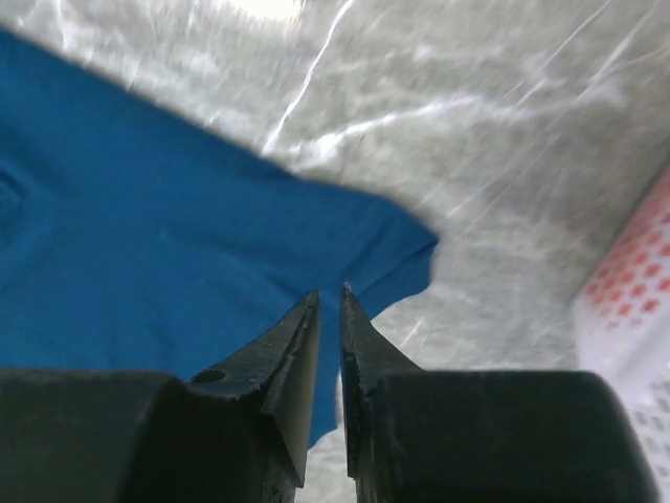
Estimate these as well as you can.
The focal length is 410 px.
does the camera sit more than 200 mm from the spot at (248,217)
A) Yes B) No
A

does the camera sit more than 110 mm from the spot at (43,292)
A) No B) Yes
B

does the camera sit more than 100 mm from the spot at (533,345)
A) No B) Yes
B

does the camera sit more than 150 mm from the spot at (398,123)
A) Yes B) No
A

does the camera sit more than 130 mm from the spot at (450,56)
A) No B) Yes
B

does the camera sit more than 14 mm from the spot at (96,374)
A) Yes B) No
A

